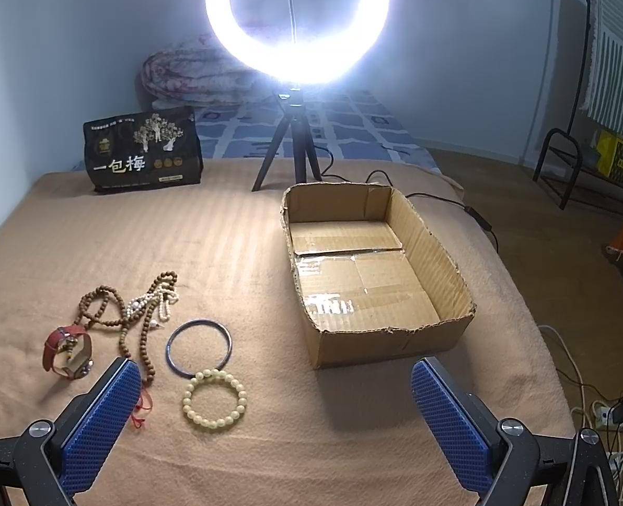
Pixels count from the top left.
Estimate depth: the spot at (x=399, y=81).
155.8 cm
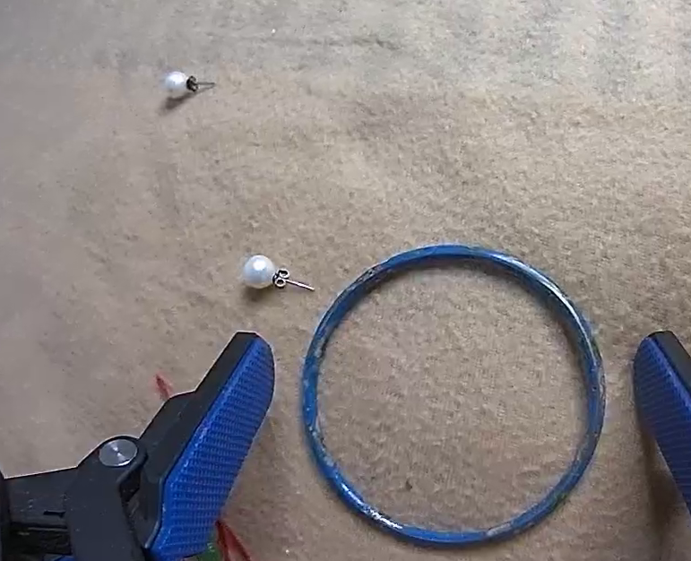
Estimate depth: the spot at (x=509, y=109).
12.6 cm
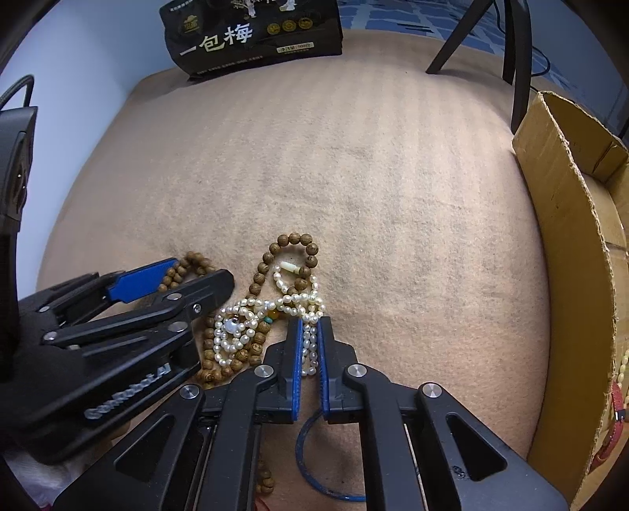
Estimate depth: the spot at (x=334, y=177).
14.9 cm
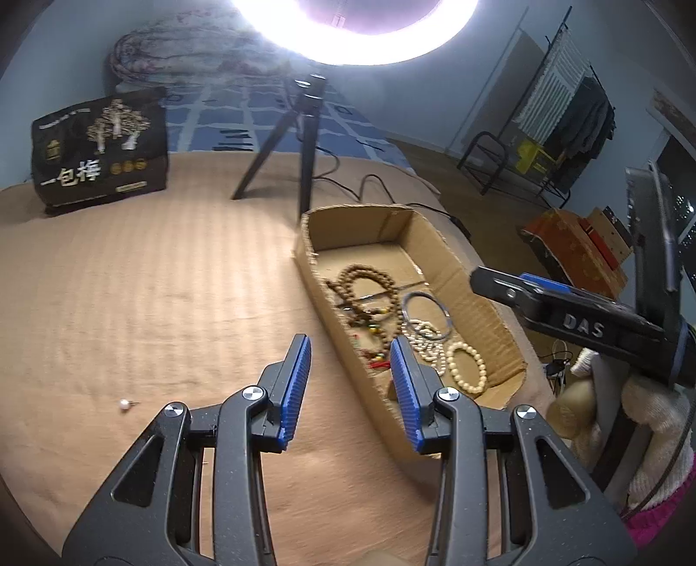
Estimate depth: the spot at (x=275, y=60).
71.5 cm
